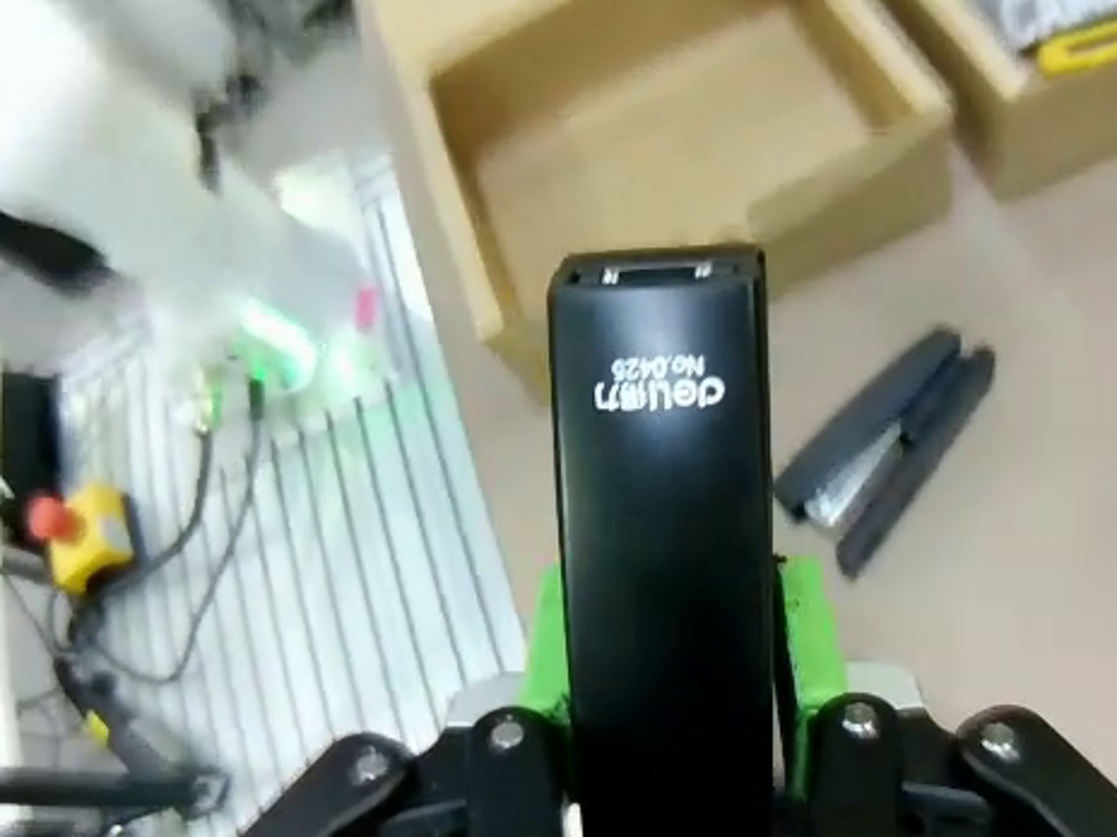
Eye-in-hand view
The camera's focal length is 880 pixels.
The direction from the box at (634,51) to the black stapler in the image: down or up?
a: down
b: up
a
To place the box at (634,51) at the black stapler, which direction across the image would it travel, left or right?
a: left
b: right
b
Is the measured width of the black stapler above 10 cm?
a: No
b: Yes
a
